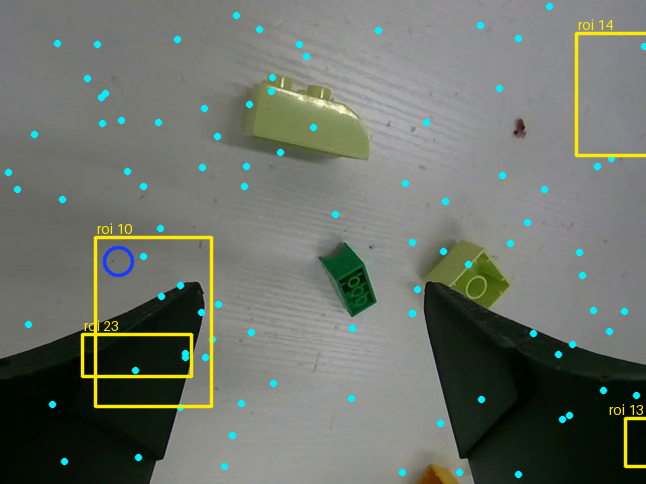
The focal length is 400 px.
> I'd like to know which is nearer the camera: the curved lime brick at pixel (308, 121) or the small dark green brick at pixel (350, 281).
Weighing the curved lime brick at pixel (308, 121) against the small dark green brick at pixel (350, 281) for camera distance, the nearer is the curved lime brick.
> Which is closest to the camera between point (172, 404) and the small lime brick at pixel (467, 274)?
Measured from the camera, the closer of point (172, 404) and the small lime brick at pixel (467, 274) is point (172, 404).
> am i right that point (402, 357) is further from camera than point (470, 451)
Yes
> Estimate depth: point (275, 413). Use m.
In this image, the depth of point (275, 413) is roughly 0.215 meters.
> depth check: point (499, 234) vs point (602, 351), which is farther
Of point (499, 234) and point (602, 351), the one farther from the camera is point (602, 351).
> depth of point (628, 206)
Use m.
The camera sees point (628, 206) at a depth of 0.257 meters.
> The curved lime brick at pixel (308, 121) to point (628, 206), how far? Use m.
A string stretched from the curved lime brick at pixel (308, 121) to point (628, 206) would measure 0.233 meters.
